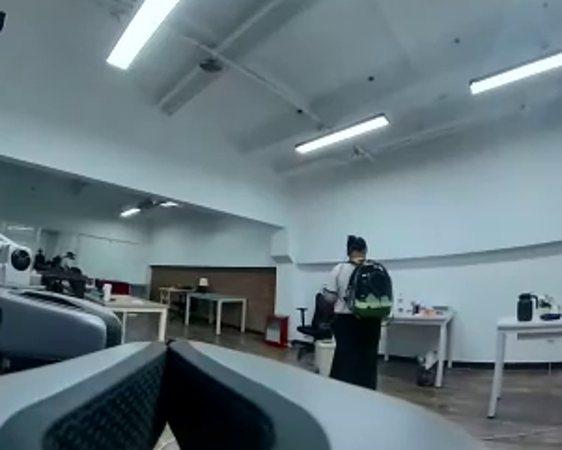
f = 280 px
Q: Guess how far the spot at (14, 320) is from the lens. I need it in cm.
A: 10 centimetres
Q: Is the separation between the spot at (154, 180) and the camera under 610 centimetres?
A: Yes
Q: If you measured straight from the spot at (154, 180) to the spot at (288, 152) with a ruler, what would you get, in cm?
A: 270 centimetres
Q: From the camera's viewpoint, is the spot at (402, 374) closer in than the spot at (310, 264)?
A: Yes
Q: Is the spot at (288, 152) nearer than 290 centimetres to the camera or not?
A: No
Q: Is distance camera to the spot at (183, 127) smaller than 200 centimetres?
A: No
